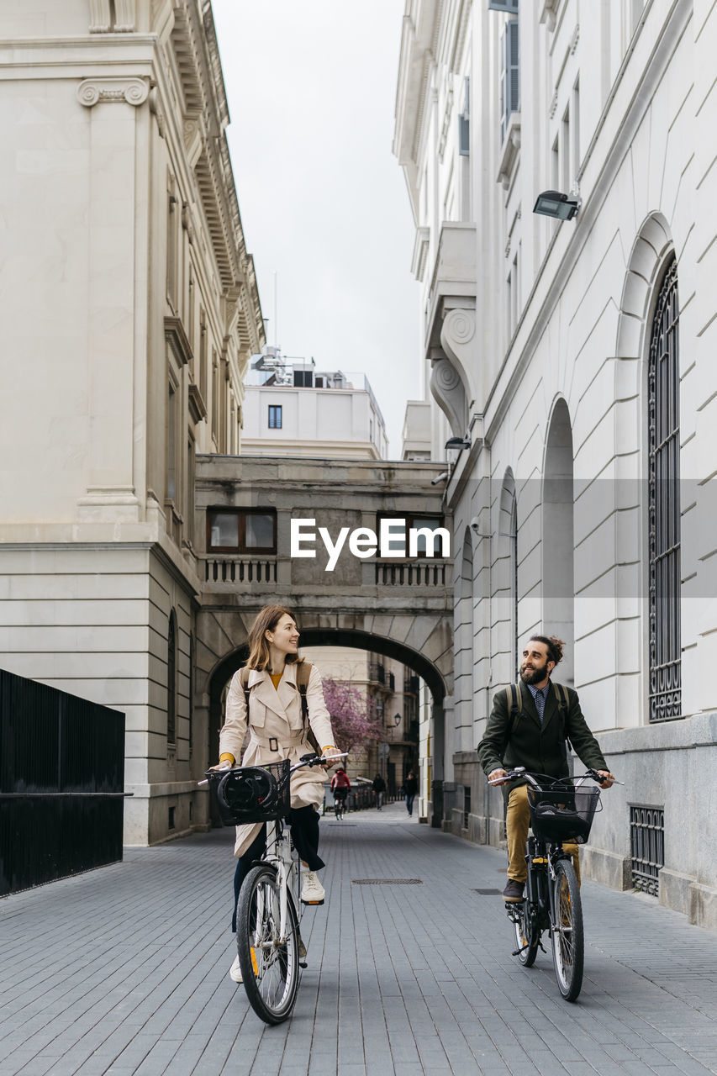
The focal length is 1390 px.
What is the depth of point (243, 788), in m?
6.50
